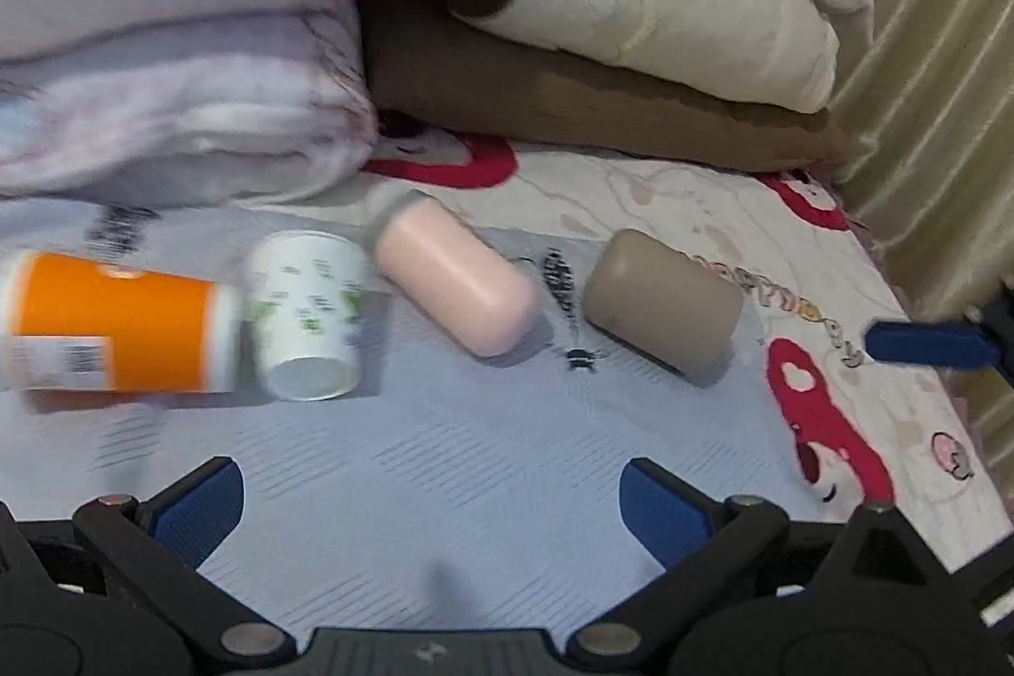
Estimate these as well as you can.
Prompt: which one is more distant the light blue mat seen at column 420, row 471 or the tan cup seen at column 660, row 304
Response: The tan cup

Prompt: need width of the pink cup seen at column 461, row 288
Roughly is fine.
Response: 0.06m

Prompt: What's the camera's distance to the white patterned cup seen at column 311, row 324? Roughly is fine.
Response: 0.32m

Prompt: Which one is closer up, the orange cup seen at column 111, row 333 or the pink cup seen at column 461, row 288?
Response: The orange cup

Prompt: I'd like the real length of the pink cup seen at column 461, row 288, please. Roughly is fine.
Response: 0.11m

